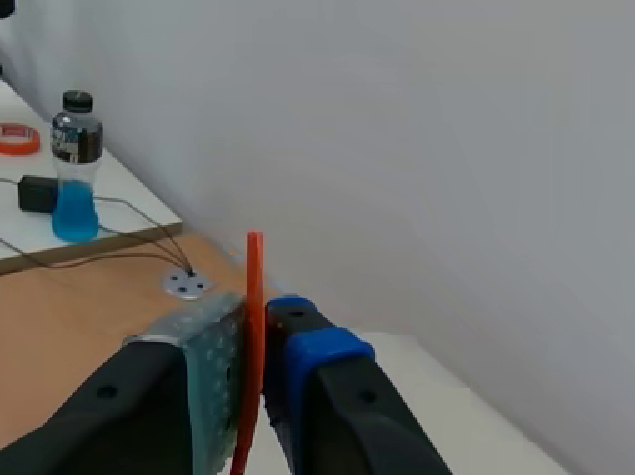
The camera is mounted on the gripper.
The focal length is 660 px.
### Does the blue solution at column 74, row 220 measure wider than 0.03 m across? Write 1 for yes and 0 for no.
1

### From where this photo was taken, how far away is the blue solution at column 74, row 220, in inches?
38.5 in.

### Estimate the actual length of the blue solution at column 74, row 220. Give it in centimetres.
That's around 9.3 cm.

